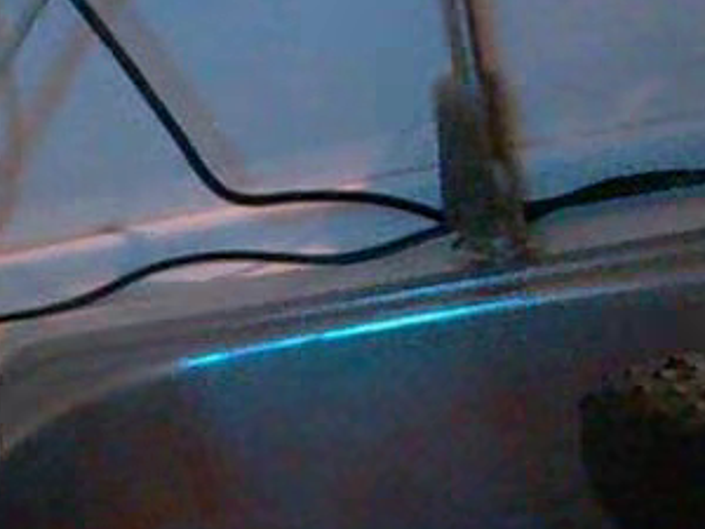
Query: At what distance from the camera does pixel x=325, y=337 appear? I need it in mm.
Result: Its depth is about 446 millimeters.
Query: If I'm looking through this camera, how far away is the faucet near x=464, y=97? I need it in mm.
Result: The depth is 423 millimeters.
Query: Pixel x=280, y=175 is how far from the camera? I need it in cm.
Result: About 51.3 centimeters from the camera.
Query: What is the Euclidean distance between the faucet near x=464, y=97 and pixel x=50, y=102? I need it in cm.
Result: About 22.5 centimeters.
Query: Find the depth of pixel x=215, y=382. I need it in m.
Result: Maybe 0.448 meters.
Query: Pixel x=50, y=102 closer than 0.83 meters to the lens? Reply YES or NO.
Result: YES
